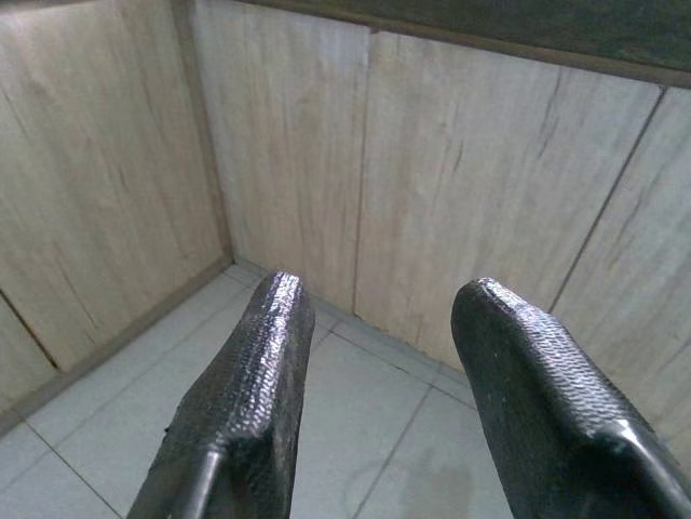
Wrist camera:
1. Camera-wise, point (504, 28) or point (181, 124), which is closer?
Looks like point (504, 28).
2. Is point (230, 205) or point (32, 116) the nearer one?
It's point (32, 116).
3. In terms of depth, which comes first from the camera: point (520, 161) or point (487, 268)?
point (520, 161)
